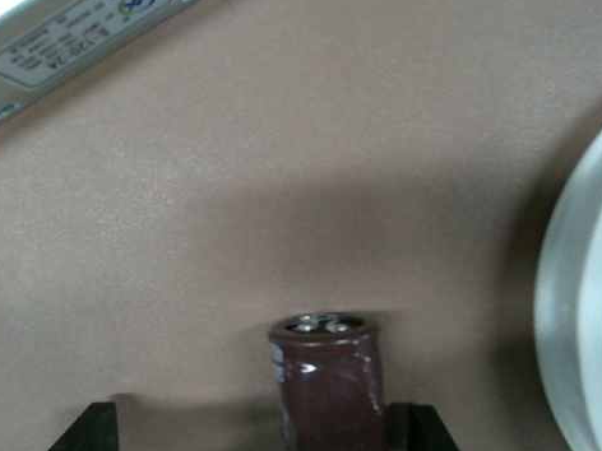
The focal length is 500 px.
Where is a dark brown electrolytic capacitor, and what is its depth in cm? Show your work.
Location: (328, 431)
Endpoints: (284, 435), (387, 425)
Apparent span = √((387 - 284)² + (435 - 425)²) = 103 px
True span ≈ 2.7 cm
Distance = focal length × true span / apparent span = 500 × 2.7 / 103 = 13.1 cm
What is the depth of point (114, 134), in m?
0.15
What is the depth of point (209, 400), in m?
0.15
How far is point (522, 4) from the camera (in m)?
0.14
